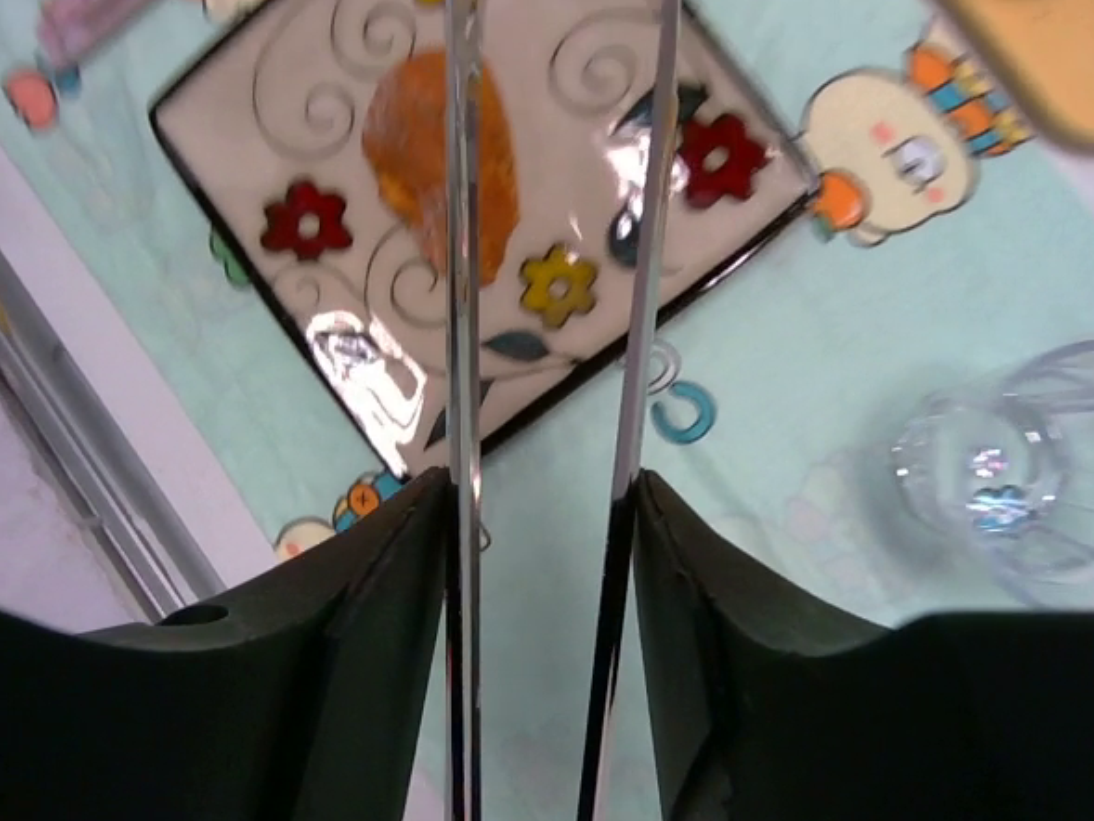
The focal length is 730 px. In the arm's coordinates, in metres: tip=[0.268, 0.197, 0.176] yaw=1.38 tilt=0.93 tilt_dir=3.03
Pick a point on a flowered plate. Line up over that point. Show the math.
Flowered plate: pixel (260, 127)
Going straight down, the gripper lands at: (601, 459)
Error right in the image ≈ -0.148 m
Error up in the image ≈ 0.144 m
Image right, in the arm's axes = (cos(yaw), sin(yaw)) = (cos(1.38), sin(1.38)) = (0.190, 0.982)
Image up, in the arm's axes = (-sin(yaw), cos(yaw)) = (-0.982, 0.190)
Move = error right × image right + error up × image up = -0.148 × (0.190, 0.982) + 0.144 × (-0.982, 0.190) = (-0.170, -0.118) m
Target = tip + move = (0.268, 0.197) + (-0.170, -0.118) = (0.098, 0.079) m
Length of the move = √((-0.170)² + (-0.118)²) = 0.207 m
Lined up before the move (within 0.02 m)? 0.207 ≥ 0.02, so no
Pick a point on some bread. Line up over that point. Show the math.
Bread: pixel (405, 117)
Going straight down, the gripper lands at: (601, 459)
Error right in the image ≈ -0.078 m
Error up in the image ≈ 0.138 m
Image right, in the arm's axes = (cos(yaw), sin(yaw)) = (cos(1.38), sin(1.38)) = (0.190, 0.982)
Image up, in the arm's axes = (-sin(yaw), cos(yaw)) = (-0.982, 0.190)
Move = error right × image right + error up × image up = -0.078 × (0.190, 0.982) + 0.138 × (-0.982, 0.190) = (-0.150, -0.050) m
Target = tip + move = (0.268, 0.197) + (-0.150, -0.050) = (0.118, 0.147) m
Length of the move = √((-0.150)² + (-0.050)²) = 0.158 m
Lined up before the move (within 0.02 m)? 0.158 ≥ 0.02, so no
